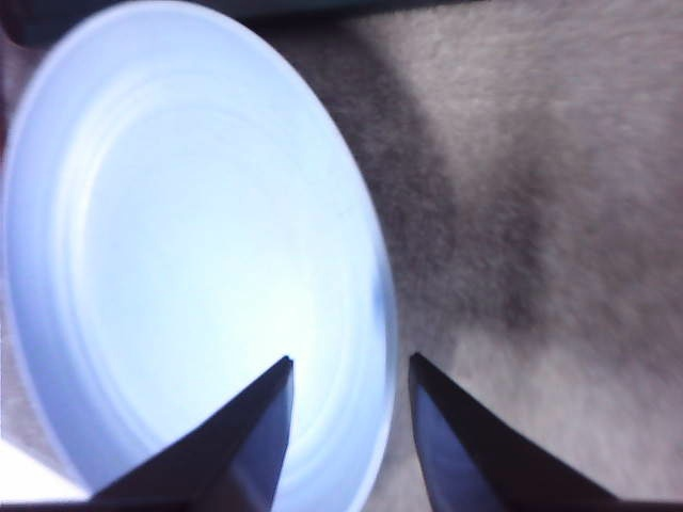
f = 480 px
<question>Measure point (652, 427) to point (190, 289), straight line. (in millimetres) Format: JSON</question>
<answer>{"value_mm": 155}</answer>
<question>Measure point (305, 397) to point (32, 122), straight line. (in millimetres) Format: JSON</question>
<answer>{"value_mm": 156}</answer>
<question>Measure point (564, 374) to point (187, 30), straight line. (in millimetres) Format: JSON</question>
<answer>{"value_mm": 149}</answer>
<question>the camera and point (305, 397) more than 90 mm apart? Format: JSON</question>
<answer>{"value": true}</answer>
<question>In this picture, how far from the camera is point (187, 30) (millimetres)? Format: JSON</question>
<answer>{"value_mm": 152}</answer>
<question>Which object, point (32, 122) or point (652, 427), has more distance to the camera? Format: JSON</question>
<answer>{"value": "point (32, 122)"}</answer>
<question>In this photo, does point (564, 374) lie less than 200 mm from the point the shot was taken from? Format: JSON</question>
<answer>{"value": true}</answer>
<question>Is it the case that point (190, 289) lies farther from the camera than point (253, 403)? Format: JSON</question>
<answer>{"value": true}</answer>
